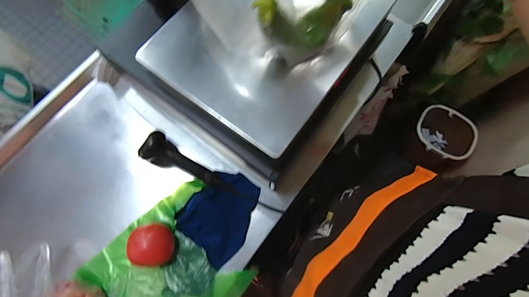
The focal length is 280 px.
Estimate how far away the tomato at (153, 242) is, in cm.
48.7
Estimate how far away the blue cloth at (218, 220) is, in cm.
53.3
